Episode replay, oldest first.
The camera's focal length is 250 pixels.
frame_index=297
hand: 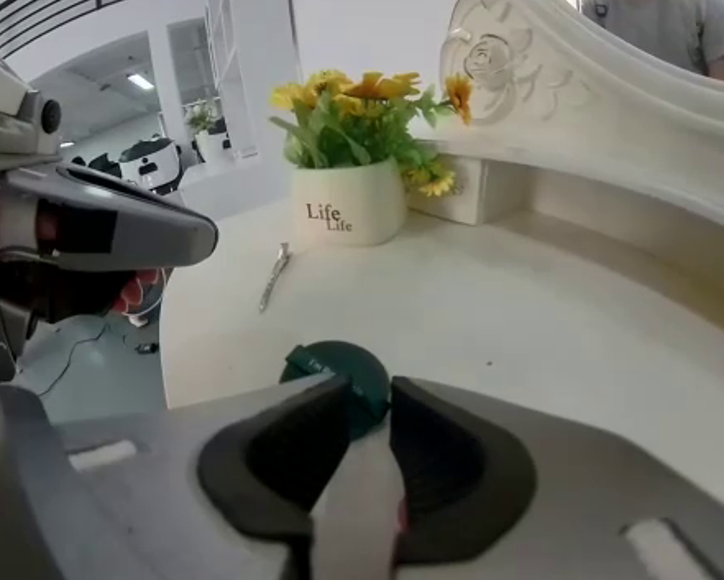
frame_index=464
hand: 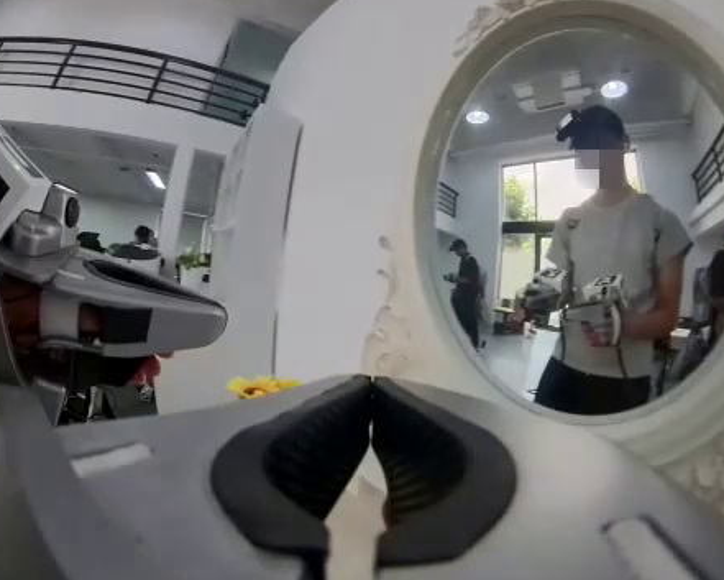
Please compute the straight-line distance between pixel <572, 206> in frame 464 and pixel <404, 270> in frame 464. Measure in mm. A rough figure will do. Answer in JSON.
{"value_mm": 257}
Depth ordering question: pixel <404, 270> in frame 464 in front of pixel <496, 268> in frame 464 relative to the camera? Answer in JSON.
{"value": false}
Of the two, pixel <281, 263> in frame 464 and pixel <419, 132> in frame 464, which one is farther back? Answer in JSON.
{"value": "pixel <281, 263> in frame 464"}
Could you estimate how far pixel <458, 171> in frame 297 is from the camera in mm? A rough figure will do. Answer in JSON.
{"value_mm": 221}
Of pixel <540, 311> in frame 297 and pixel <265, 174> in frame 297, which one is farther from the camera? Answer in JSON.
{"value": "pixel <265, 174> in frame 297"}
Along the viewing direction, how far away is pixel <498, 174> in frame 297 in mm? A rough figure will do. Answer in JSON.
{"value_mm": 220}
